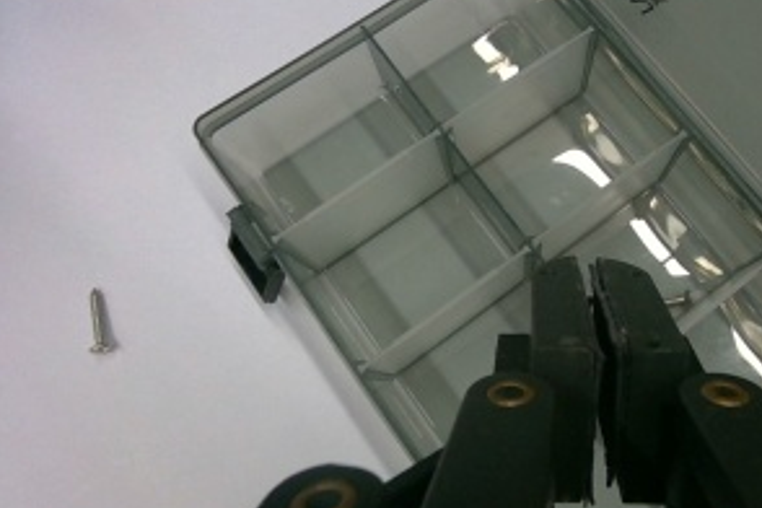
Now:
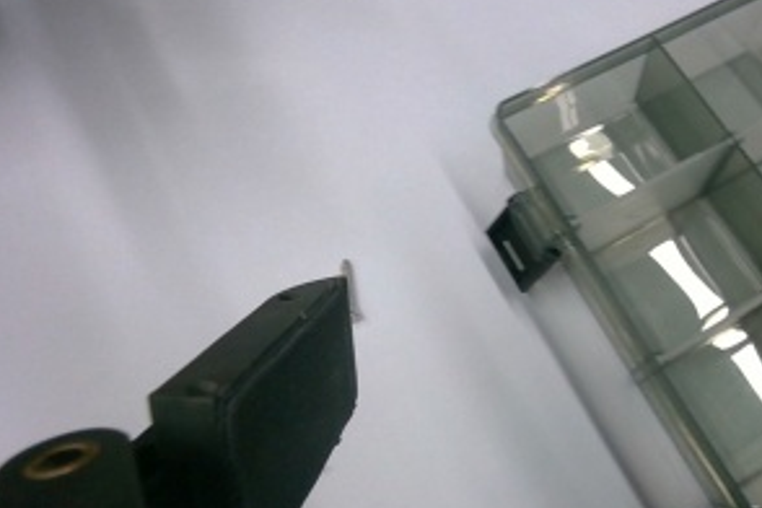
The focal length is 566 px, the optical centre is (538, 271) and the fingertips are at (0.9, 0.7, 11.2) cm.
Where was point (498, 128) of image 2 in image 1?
[202, 148]
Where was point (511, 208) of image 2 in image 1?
[232, 225]
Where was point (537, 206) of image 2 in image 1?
[247, 224]
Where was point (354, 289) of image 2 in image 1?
[106, 320]
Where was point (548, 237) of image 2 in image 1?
[262, 253]
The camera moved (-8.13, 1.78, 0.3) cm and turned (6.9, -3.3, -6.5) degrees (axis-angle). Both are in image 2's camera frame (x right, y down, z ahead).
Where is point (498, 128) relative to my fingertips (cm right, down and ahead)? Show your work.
In image 1: (202, 148)
Lens distortion: small
Corrected for the turn = (202, 148) rotated by (-6.9, 3.3, 6.5) degrees = (263, 187)
Parallax in x = 263 − 498 = -235 px
Pixels from centre = 263 − 538 = -275 px
Depth = (focal length × move right − pixels from centre × move ahead) / parallax = (566 × (-8.13) − (-275) × 0.3) / (-235) = (-4601.58 − (-82.5)) / (-235) = -4519.08 / (-235) = 19.2 cm
Right of the camera = (x − centre x) × depth / focal length = (498 − 538) × 19.2 / 566 = -1.4 cm
Down from the camera = (y − centre y) × depth / focal length = (128 − 271) × 19.2 / 566 = -4.9 cm
From the fingertips = (right, down, depth) − fingertips = (-1.4, -4.9, 19.2) − (0.9, 0.7, 11.2) = (-2.3, -5.6, 8.0) cm
If I closed now, would that point be between the fingertips? no
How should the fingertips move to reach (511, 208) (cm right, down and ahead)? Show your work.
In image 1: (232, 225)
Lens distortion: small
Corrected for the turn = (232, 225) rotated by (-6.9, 3.3, 6.5) degrees = (278, 262)
Parallax in x = 278 − 511 = -233 px
Pixels from centre = 278 − 538 = -260 px
Depth = (focal length × move right − pixels from centre × move ahead) / parallax = (566 × (-8.13) − (-260) × 0.3) / (-233) = (-4601.58 − (-78)) / (-233) = -4523.58 / (-233) = 19.4 cm
Right of the camera = (x − centre x) × depth / focal length = (511 − 538) × 19.4 / 566 = -0.9 cm
Down from the camera = (y − centre y) × depth / focal length = (208 − 271) × 19.4 / 566 = -2.2 cm
From the fingertips = (right, down, depth) − fingertips = (-0.9, -2.2, 19.4) − (0.9, 0.7, 11.2) = (-1.8, -2.9, 8.2) cm
If I closed now, would that point be between the fingertips? no
